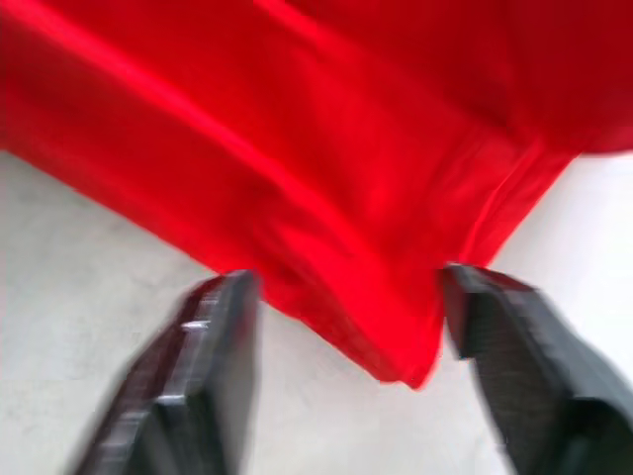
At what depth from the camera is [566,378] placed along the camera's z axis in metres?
0.059

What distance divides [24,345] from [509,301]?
134 millimetres

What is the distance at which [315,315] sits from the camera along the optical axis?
13.5 centimetres

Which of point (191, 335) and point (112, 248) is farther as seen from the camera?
point (112, 248)

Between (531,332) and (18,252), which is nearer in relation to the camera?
(531,332)

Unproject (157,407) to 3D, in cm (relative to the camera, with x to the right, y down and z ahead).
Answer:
(-2.4, 2.6, 5.7)

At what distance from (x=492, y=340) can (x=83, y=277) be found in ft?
0.366

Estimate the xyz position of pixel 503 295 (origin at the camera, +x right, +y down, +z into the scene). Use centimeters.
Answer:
(3.7, 1.2, 7.6)

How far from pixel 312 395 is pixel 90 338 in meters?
0.073

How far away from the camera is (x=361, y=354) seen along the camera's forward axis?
0.133m

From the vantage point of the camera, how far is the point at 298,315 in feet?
0.446

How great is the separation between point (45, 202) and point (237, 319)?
0.255 feet

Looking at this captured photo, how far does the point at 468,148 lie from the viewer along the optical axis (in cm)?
14.4

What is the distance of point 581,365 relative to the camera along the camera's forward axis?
0.200 feet

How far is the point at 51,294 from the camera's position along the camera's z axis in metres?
0.113

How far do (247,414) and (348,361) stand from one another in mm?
59

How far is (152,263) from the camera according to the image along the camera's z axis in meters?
0.118

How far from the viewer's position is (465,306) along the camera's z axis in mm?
83

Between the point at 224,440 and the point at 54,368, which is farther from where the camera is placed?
the point at 54,368

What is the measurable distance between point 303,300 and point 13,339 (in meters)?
0.089

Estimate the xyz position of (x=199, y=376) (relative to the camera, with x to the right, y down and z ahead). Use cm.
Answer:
(-1.9, 2.2, 6.0)
